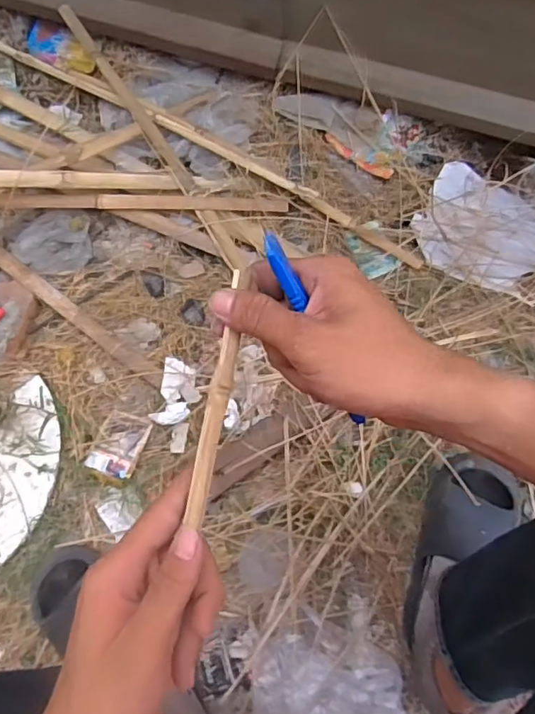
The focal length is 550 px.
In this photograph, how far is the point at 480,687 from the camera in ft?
1.902

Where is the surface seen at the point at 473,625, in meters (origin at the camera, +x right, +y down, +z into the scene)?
(0.220, 0.287, 0.588)

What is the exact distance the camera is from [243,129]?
0.945 metres

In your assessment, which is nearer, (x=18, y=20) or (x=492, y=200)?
(x=492, y=200)

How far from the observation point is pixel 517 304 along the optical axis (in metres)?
0.829

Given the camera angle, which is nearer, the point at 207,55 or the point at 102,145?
the point at 102,145

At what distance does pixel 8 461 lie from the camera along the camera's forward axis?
81.3cm

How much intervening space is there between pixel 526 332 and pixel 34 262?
2.598ft

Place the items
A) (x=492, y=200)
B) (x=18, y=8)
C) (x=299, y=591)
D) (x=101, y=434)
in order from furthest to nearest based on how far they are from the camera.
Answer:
(x=18, y=8) → (x=492, y=200) → (x=101, y=434) → (x=299, y=591)

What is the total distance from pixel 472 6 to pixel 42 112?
721mm

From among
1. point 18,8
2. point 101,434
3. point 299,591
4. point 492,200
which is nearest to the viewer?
point 299,591

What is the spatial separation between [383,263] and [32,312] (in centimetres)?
56.8

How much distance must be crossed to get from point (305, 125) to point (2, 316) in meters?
0.585

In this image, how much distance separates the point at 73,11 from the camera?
38.24 inches

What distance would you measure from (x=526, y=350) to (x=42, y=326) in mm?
752

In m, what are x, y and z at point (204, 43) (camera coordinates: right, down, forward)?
(-0.109, -0.547, 0.948)

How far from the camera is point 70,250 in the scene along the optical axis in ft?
2.927

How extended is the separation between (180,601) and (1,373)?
0.662 meters

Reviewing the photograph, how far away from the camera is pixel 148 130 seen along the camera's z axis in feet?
2.992

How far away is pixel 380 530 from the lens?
78.8cm

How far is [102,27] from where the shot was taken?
99.7 centimetres

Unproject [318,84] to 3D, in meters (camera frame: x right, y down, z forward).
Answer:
(0.086, -0.463, 0.922)
